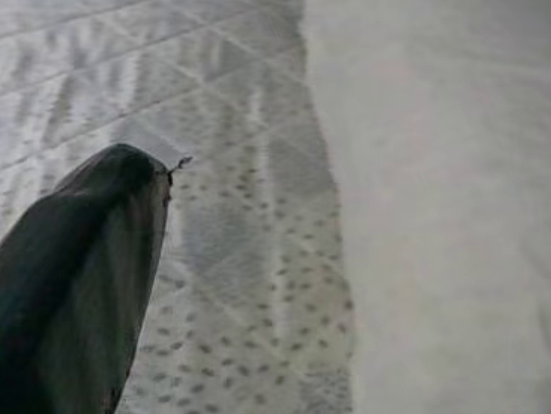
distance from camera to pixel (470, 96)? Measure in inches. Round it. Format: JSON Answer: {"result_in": 17}
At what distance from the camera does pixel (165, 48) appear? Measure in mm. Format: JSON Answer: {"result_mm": 716}
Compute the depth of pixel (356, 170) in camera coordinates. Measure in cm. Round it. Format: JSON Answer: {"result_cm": 48}
